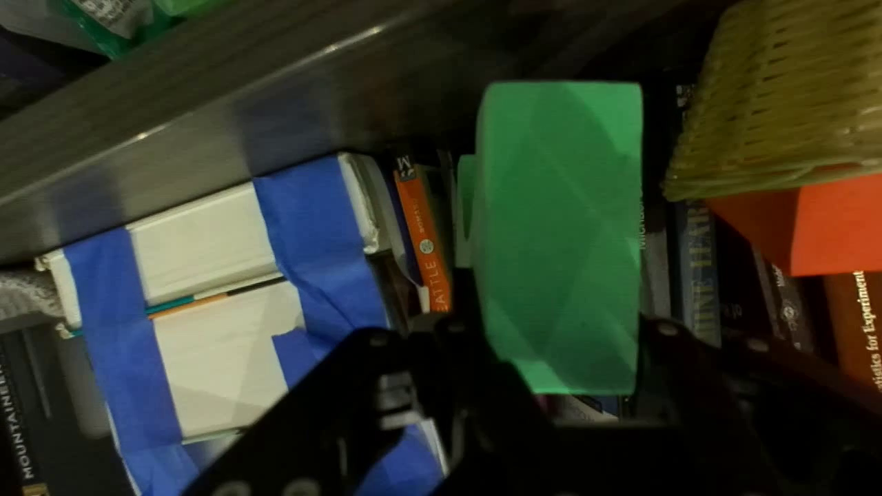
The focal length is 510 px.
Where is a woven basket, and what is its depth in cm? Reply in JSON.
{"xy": [782, 103], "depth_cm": 14.3}
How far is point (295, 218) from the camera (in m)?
0.245
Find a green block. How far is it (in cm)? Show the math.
Pixel: (561, 207)
Endpoints: (550, 394), (560, 81)
Span in pixels = sqrt((560 - 550)^2 + (394 - 81)^2) = 313 px
Actual span ≈ 7.4 cm
Depth = focal length * actual span / span in pixels = 510 * 7.4 / 313 = 12.1 cm
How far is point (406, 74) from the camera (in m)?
0.161
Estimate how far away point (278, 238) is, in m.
0.247
